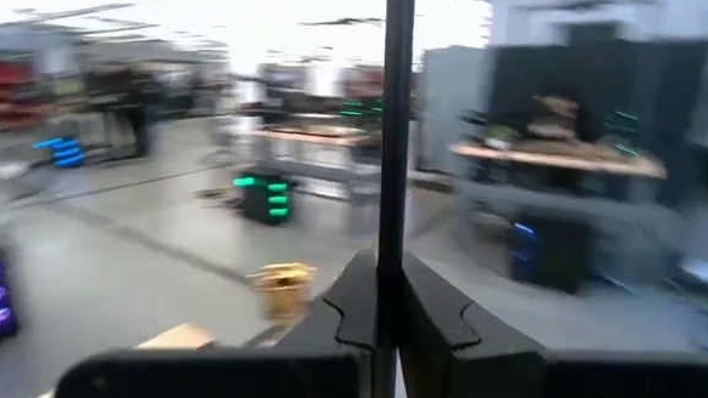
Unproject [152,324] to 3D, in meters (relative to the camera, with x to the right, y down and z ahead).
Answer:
(-1.120, 0.698, 2.161)

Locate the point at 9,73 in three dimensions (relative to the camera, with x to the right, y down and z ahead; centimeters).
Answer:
(-411.5, -149.9, 462.4)

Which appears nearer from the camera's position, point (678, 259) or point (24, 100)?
point (678, 259)

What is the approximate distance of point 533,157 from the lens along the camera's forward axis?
2608 mm

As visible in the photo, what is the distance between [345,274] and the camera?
8.8 centimetres

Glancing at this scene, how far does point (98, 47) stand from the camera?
4854 millimetres

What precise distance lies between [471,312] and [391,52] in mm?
56

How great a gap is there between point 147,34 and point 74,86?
114.7 centimetres

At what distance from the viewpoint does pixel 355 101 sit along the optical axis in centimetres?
392.2

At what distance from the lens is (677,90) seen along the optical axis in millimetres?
3221

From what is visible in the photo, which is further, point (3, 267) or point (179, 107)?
point (179, 107)

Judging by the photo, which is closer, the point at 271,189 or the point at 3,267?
the point at 3,267

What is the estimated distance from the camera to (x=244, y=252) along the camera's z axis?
3043mm

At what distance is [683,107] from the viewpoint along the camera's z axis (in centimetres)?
322.1

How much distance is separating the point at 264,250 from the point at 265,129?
57.25 inches

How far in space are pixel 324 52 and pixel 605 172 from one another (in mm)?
3125

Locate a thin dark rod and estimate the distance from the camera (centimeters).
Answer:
[390, 131], 8.9 centimeters

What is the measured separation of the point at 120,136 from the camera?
530.9cm
